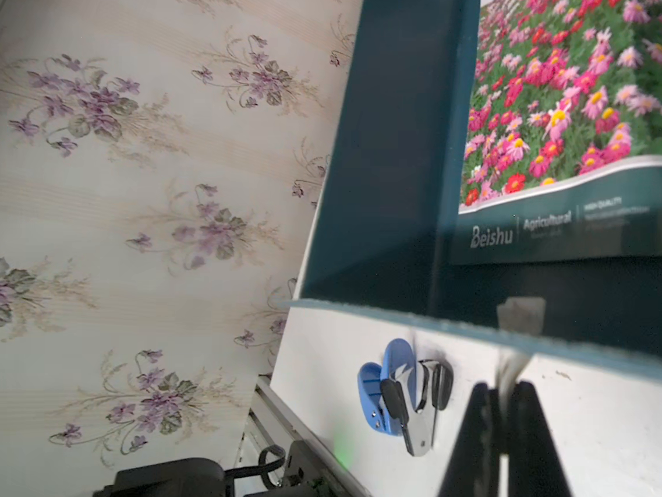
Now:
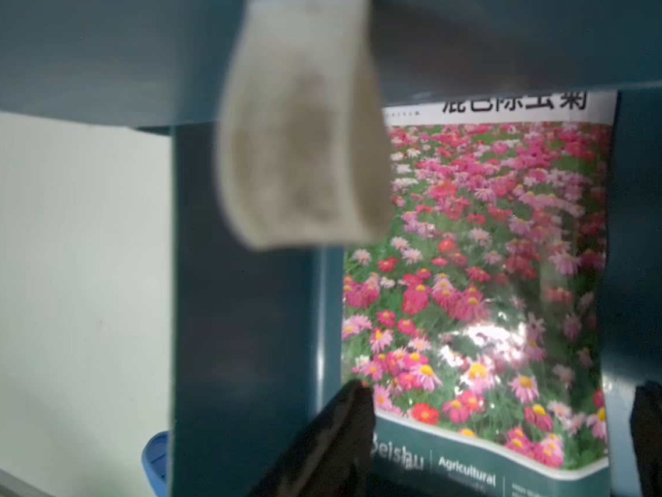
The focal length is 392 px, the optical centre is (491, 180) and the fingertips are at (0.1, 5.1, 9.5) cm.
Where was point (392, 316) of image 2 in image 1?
[497, 116]
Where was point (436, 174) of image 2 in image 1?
out of view
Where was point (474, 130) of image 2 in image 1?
out of view
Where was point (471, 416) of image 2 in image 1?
[551, 163]
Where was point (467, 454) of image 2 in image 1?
[548, 204]
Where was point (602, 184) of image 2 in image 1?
out of view
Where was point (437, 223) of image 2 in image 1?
[531, 23]
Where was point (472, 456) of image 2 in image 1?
[552, 203]
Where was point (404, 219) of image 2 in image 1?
[509, 38]
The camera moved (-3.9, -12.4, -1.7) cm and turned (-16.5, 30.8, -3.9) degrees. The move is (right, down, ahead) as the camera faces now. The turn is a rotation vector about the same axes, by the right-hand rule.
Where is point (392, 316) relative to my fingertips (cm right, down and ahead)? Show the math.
Same point in image 1: (497, 116)
Lens distortion: small
Without the rotation = (497, 116) rotated by (16.5, -30.8, 3.9) degrees = (262, -42)
Disparity in y = -42 - 316 = -358 px
Pixels from centre = -42 - 180 = -222 px
Depth = (focal length * move down - pixels from centre * move ahead) / disparity = (392 * (-12.4) - (-222) * (-1.7)) / (-358) = (-4860.8 - 377.4) / (-358) = -5238.2 / (-358) = 14.6 cm
Right of the camera ≈ -3.7 cm
Down from the camera ≈ 4.7 cm
From the fingertips = (right, down, depth) - fingertips = (-3.7, 4.7, 14.6) - (0.1, 5.1, 9.5) = (-3.8, -0.4, 5.1) cm
Between the fingers? no
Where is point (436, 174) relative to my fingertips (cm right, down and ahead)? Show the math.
Same point in image 1: out of view, so can't triangulate
Estimated depth ≈ 14.2 cm
Right of the camera = (x - centre x) * depth / focal length = (436 - 491) * 14.2 / 392 = -2.0 cm
Down from the camera = (y - centre y) * depth / focal length = (174 - 180) * 14.2 / 392 = -0.2 cm
From the fingertips = (right, down, depth) - fingertips = (-2.0, -0.2, 14.2) - (0.1, 5.1, 9.5) = (-2.1, -5.3, 4.7) cm
Between the fingers? no
